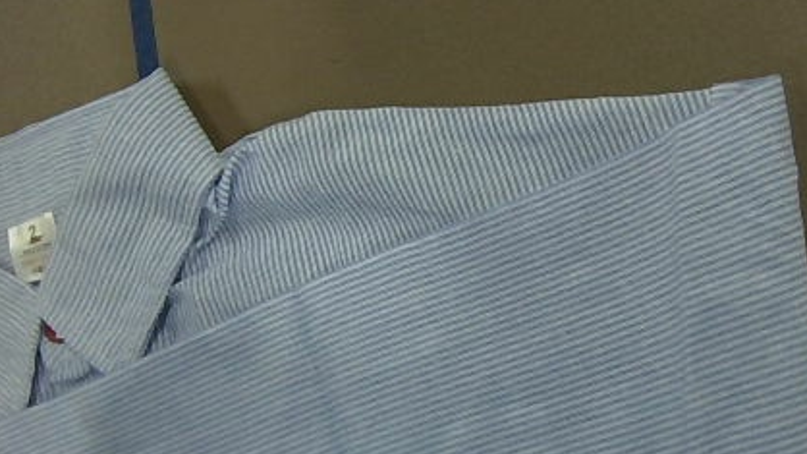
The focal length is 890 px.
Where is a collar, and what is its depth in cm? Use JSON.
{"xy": [124, 165], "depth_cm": 34.0}
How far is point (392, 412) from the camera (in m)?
0.31
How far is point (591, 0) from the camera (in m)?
0.29
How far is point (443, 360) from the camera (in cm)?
30.4
